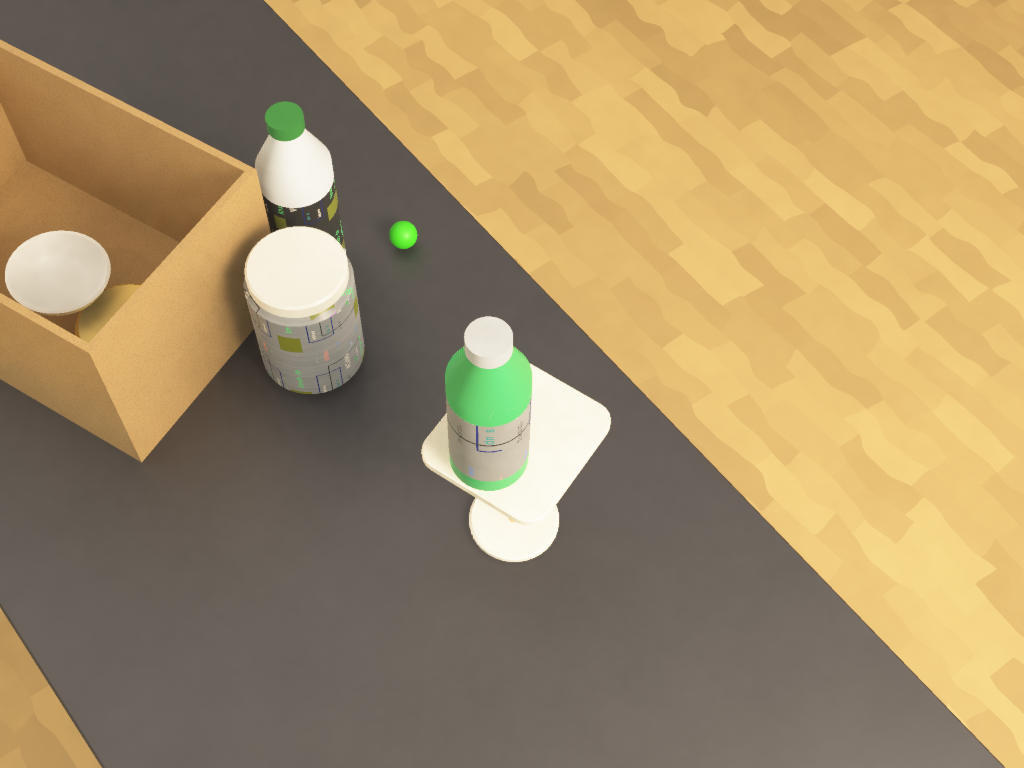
The bowl near column 57, row 272 lies at a distance from the bottle near column 488, row 407 of about 0.5 m.
In the depth comparison of the bottle near column 488, row 407 and the bowl near column 57, row 272, the closer one is the bottle.
In camera coordinates, the surface at column 870, row 411 has a depth of 2.0 m.
The camera sees the ball near column 403, row 234 at a depth of 1.2 m.
Seen from the camera, the surface at column 602, row 177 lies at a depth of 2.2 m.
Measured from the camera, the farther of the surface at column 173, row 120 and the surface at column 844, row 617 is the surface at column 173, row 120.
